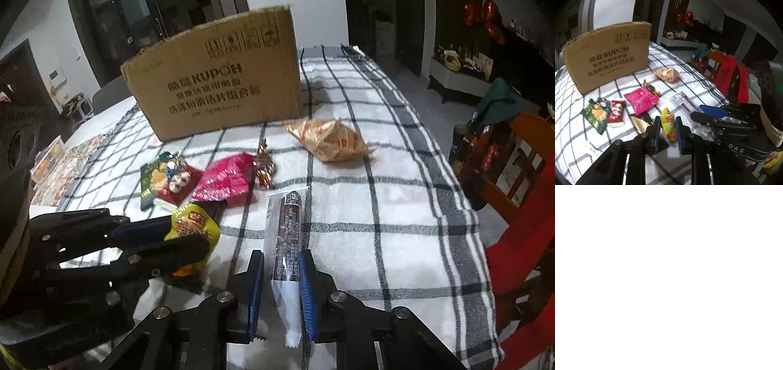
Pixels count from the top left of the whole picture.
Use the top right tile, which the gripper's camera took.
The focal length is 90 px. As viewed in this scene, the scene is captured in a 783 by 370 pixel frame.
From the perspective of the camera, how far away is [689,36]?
2.334m

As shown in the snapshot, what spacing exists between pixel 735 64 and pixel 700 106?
48.6cm

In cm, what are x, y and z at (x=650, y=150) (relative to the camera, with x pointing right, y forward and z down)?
(-1.5, 6.5, 4.7)

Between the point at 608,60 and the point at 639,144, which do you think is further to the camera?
the point at 608,60

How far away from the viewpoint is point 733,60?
402mm

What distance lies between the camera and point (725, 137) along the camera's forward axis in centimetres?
7.7

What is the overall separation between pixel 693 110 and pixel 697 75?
0.199 m

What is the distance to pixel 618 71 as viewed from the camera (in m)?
0.206

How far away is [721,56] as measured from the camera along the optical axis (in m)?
0.425

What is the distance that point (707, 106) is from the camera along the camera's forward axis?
15.0cm

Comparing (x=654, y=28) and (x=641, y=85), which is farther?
(x=654, y=28)

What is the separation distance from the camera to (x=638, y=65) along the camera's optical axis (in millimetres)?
243

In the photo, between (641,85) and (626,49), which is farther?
(641,85)

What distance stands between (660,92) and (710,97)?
15.2cm

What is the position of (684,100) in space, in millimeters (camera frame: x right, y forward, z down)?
(31, 165, 8)

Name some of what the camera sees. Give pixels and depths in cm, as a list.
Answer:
- red packet (617, 112): 14.5 cm
- pink packet (642, 100): 16.4 cm
- tan bag (666, 75): 22.5 cm
- green packet (595, 115): 13.5 cm
- yellow snack pouch (669, 126): 10.8 cm
- wrapped candy (652, 89): 20.4 cm

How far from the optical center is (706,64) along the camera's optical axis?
48.6cm

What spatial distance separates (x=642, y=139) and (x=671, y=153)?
0.094 m
